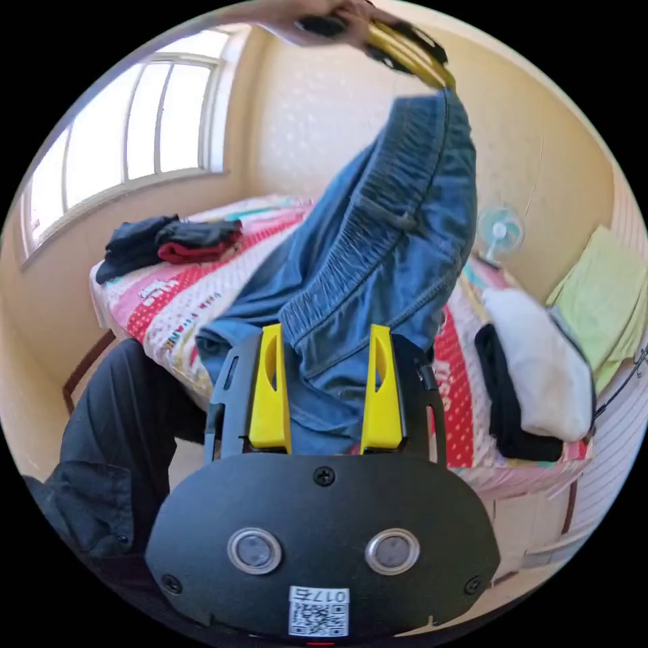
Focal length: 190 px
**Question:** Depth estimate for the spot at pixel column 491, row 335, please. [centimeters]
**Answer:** about 32.7 centimeters

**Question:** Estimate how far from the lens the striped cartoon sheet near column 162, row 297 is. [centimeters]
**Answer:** about 31.8 centimeters

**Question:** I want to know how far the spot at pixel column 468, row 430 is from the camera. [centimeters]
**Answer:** about 20.9 centimeters

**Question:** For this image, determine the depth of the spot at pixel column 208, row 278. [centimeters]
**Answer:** about 39.0 centimeters

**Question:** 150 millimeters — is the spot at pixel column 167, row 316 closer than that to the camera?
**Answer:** no

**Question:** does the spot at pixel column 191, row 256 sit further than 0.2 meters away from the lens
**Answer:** yes

